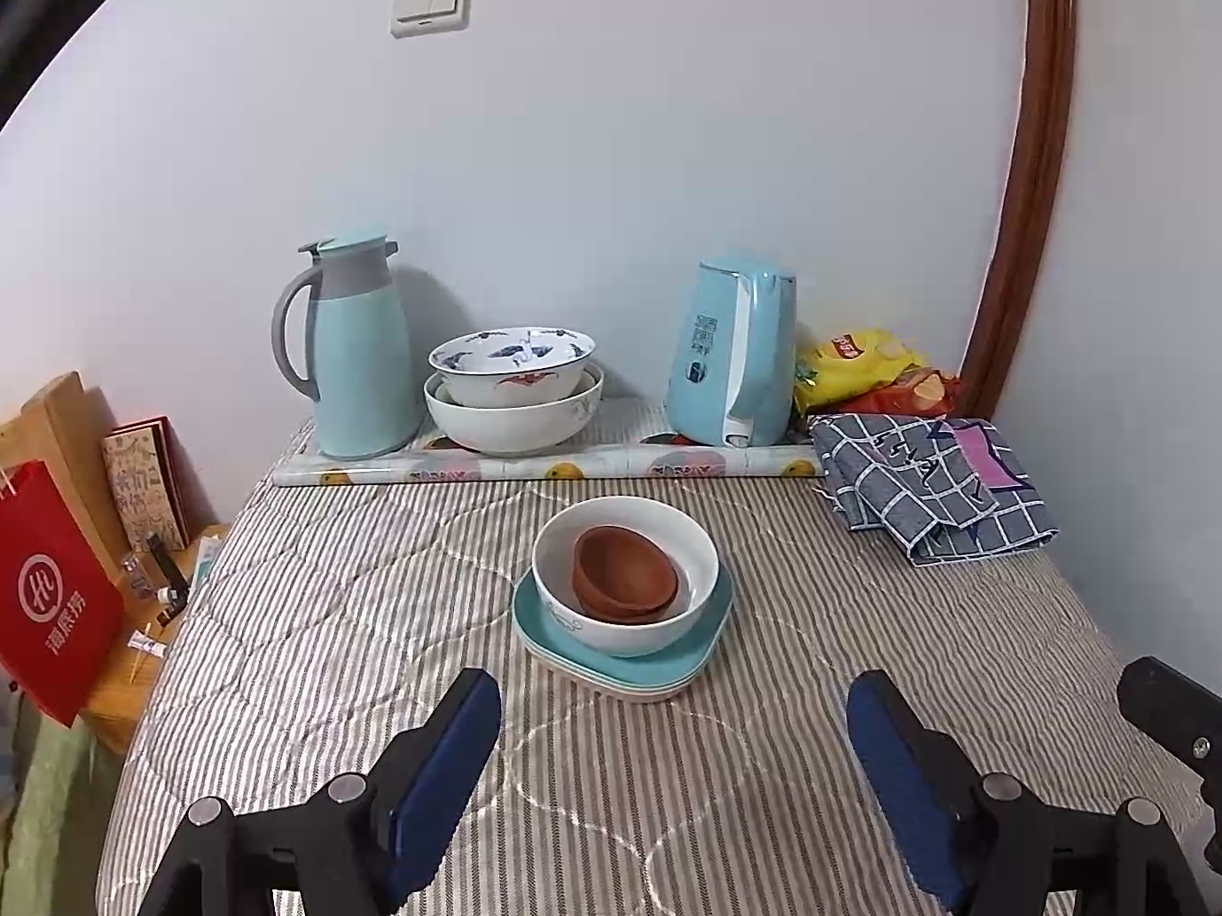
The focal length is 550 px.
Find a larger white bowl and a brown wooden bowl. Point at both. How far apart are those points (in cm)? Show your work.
Larger white bowl: at (661, 522), depth ≈ 39.7 cm
Brown wooden bowl: at (621, 575), depth ≈ 36.9 cm
Gap in the image plane ≈ 4.5 cm
Depth gap = 39.7 - 36.9 = 2.8 cm
Straight-line distance = √(gap in the image plane² + depth gap²) = √(4.5² + 2.8²) = 5.3 cm
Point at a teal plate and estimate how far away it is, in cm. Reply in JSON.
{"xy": [675, 662], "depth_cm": 34.2}
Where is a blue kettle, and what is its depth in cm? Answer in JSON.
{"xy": [734, 363], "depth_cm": 53.8}
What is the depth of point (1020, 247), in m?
0.603
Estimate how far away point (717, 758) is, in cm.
32.7
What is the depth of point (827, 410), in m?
0.661
